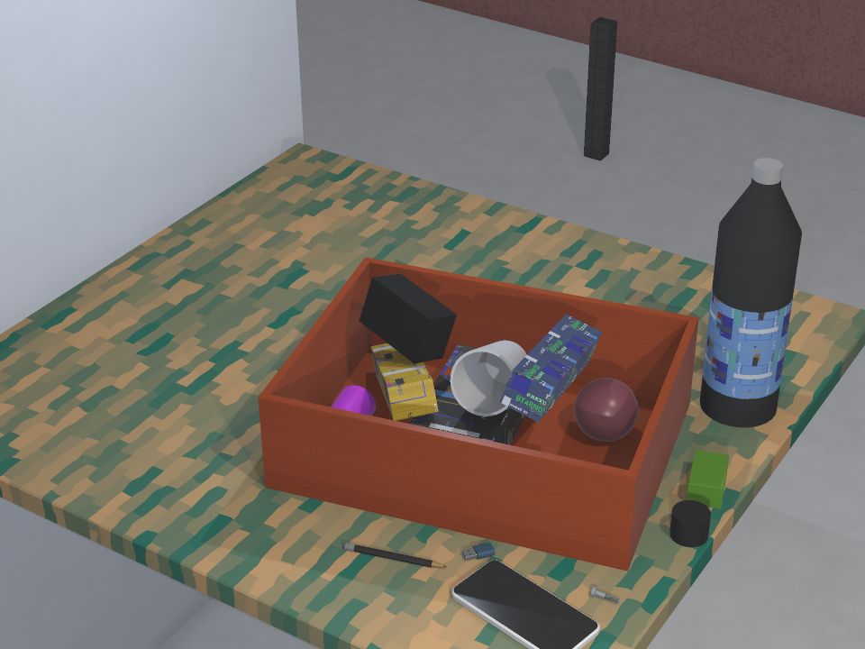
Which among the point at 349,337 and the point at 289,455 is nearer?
the point at 289,455

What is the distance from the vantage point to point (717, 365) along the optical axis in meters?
1.740

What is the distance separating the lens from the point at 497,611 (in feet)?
4.952

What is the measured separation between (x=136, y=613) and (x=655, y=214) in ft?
5.617

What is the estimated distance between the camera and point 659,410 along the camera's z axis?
5.227 feet

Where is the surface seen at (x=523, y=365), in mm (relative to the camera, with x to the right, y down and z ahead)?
(93, 42, 1584)

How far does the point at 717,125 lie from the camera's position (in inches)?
157.13

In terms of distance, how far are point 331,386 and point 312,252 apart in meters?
0.349

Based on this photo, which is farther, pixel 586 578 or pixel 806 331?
pixel 806 331

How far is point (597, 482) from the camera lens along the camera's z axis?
1.522 metres

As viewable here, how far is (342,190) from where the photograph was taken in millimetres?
2243

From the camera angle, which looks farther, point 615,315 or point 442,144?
point 442,144

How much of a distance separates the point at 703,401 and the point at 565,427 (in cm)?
16.5

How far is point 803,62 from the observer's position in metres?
4.058

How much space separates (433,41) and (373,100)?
16.76 inches

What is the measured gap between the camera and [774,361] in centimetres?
172.7

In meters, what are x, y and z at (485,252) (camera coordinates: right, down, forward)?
(0.071, -0.096, 2.094)
